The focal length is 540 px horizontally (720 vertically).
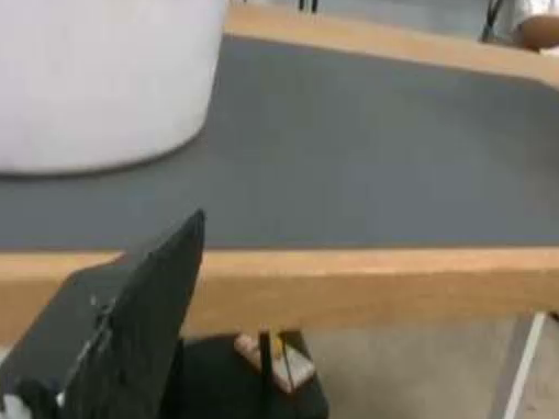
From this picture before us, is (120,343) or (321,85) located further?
(321,85)

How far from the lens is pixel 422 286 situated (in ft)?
0.823

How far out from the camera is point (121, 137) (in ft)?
0.890

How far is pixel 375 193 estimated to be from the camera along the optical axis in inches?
12.13

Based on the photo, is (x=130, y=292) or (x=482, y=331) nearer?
(x=130, y=292)

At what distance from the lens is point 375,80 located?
1.749 feet

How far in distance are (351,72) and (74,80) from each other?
34.2 cm

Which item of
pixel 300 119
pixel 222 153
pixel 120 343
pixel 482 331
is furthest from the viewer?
pixel 482 331

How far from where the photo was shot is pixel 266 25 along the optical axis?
68.5cm

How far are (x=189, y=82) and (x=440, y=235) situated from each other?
0.480ft

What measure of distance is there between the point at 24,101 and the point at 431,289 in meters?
0.193

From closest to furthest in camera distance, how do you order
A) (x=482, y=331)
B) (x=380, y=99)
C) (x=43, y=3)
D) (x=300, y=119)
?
1. (x=43, y=3)
2. (x=300, y=119)
3. (x=380, y=99)
4. (x=482, y=331)

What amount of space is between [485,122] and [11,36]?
0.379 m

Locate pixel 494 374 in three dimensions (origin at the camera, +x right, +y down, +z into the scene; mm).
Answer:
(675, 388, 1564)

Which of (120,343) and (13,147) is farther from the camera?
(13,147)

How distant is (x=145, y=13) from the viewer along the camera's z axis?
253mm

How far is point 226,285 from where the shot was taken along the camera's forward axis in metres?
0.230

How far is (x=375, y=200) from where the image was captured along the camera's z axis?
30.0cm

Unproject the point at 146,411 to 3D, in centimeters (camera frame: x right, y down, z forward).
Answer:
(-2.6, 3.0, 10.9)

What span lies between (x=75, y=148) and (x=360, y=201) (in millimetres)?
144

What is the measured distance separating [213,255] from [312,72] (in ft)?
1.005

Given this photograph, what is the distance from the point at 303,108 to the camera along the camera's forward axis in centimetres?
41.9

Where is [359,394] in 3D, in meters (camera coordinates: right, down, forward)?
(0.225, 0.385, 1.442)
